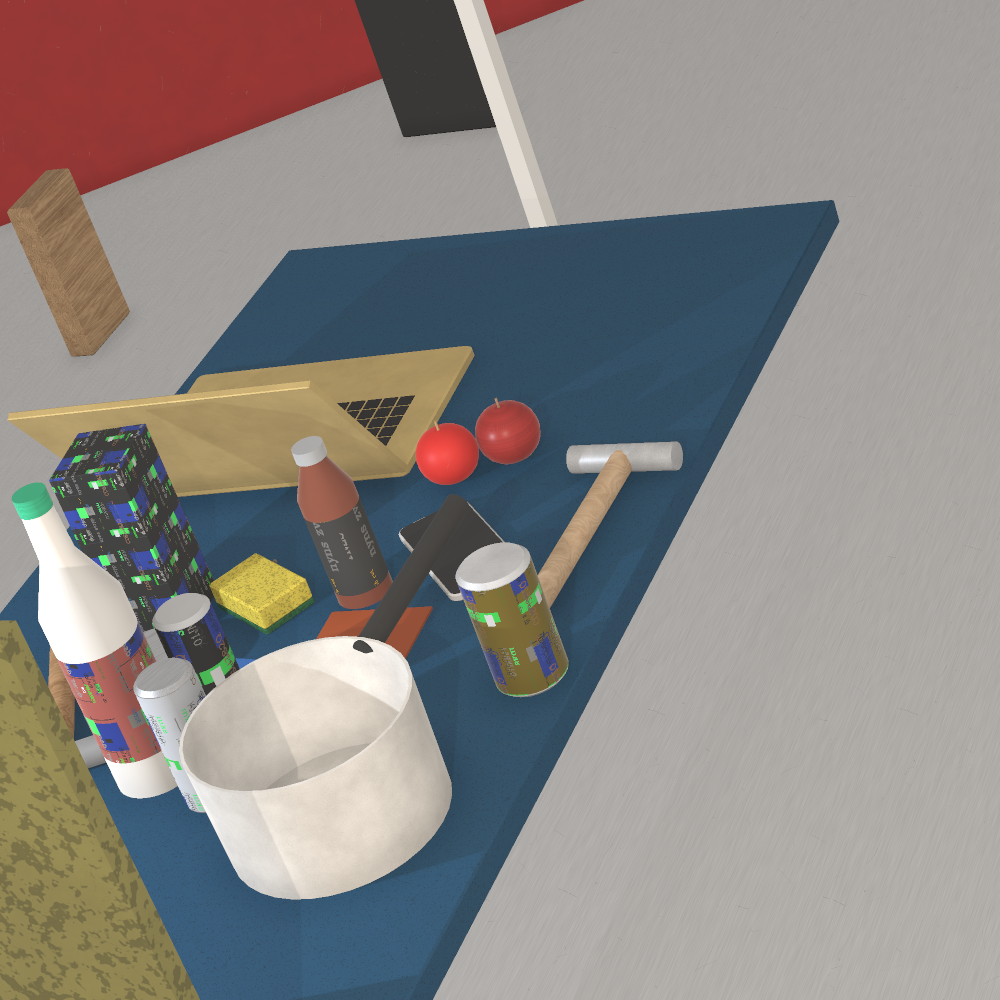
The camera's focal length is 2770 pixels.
Operator: Please give distance of the can located at (512, 619) from the laptop located at (275, 418). Tell me briefly.
Robot: 0.43 metres
Operator: From where this photo was taken, how far away is the can located at (512, 619)? Tell me briefly.
Robot: 2.32 metres or so.
Operator: How much distance lies between point (250, 379) and the bottle located at (339, 527), point to point? Tell me briefly.
Robot: I'd say 0.52 metres.
Operator: Between point (250, 379) and the bottle located at (339, 527), which is nearer the lens? Tell me briefly.
Robot: The bottle located at (339, 527) sits closer.
Operator: Estimate how far from the lens the laptop located at (275, 418) is. Tell me briefly.
Robot: The camera is 2.64 metres from the laptop located at (275, 418).
Operator: Depth estimate for point (192, 417), please. Tell me briefly.
Robot: I'd say 2.66 metres.
Operator: ok so point (473, 906) and point (37, 209), which one is further away from the camera in this shot
Tell me briefly.
Robot: That's point (37, 209).
